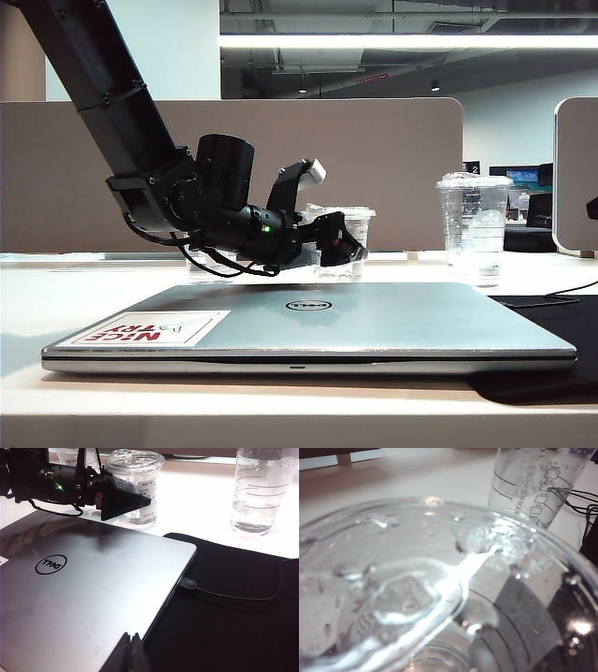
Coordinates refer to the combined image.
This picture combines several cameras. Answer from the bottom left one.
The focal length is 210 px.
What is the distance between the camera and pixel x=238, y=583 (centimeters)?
25.6 cm
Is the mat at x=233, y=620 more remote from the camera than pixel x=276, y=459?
nope
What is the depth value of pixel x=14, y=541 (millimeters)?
323 mm
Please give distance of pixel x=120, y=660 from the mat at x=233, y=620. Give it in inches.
6.6 in
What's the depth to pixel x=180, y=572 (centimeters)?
24.9 cm
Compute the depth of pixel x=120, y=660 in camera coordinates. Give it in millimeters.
80 mm
